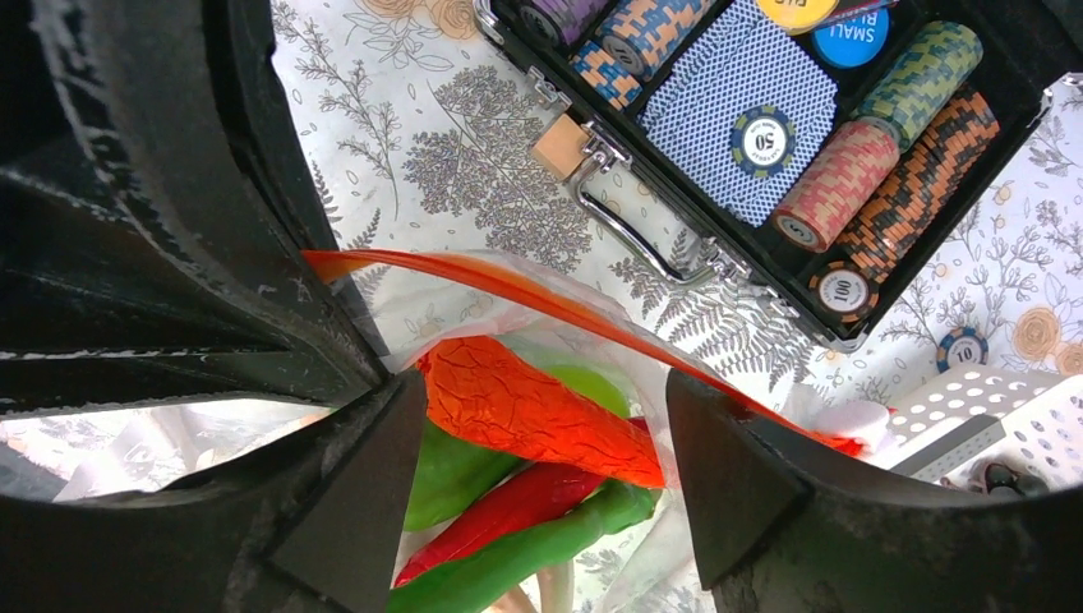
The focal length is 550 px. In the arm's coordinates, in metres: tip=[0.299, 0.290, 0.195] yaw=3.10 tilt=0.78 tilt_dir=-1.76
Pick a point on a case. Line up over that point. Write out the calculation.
Case: at (1028, 28)
Going straight down, the gripper lands at: (502, 310)
Error right in the picture ≈ 0.309 m
Error up in the picture ≈ 0.164 m
Picture right, in the arm's axes = (cos(yaw), sin(yaw)) = (cos(3.10), sin(3.10)) = (-0.999, 0.042)
Picture up, in the arm's axes = (-sin(yaw), cos(yaw)) = (-0.042, -0.999)
Move = error right × picture right + error up × picture up = 0.309 × (-0.999, 0.042) + 0.164 × (-0.042, -0.999) = (-0.316, -0.151) m
New position = tip + move = (0.299, 0.290) + (-0.316, -0.151) = (-0.017, 0.139) m
Length of the move = √((-0.316)² + (-0.151)²) = 0.350 m
Already lined up (within 0.02 m)? 0.350 ≥ 0.02, so no
